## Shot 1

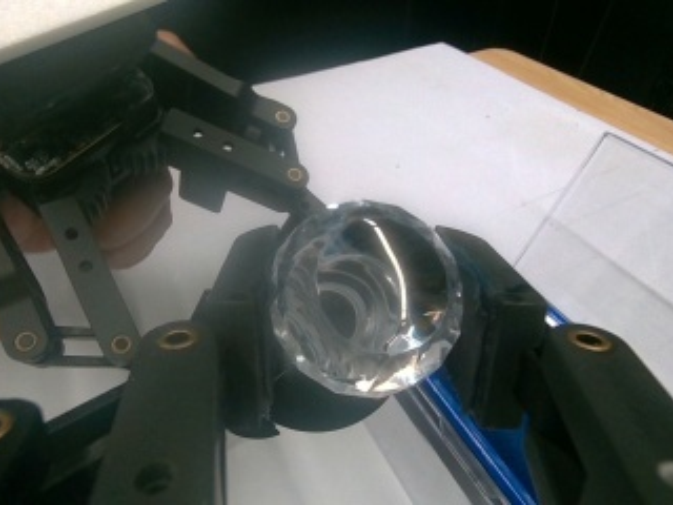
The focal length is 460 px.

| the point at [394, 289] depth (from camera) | 3 inches |
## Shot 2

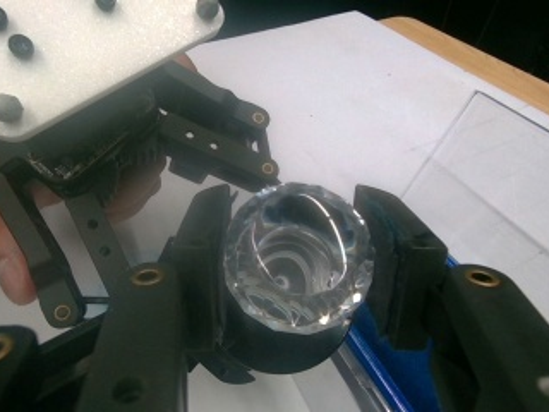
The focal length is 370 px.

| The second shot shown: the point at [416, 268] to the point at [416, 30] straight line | 22 inches |
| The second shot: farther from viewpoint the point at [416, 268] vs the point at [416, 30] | the point at [416, 30] |
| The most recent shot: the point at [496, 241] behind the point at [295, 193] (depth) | 6 inches |
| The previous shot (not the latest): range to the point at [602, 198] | 13 inches |
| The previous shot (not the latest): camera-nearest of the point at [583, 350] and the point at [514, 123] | the point at [583, 350] |
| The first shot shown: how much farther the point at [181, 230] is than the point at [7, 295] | 7 inches |
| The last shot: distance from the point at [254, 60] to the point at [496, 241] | 12 inches |
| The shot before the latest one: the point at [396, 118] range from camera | 16 inches |
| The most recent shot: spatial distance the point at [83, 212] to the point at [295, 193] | 3 inches |
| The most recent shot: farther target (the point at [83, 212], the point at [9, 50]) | the point at [83, 212] |
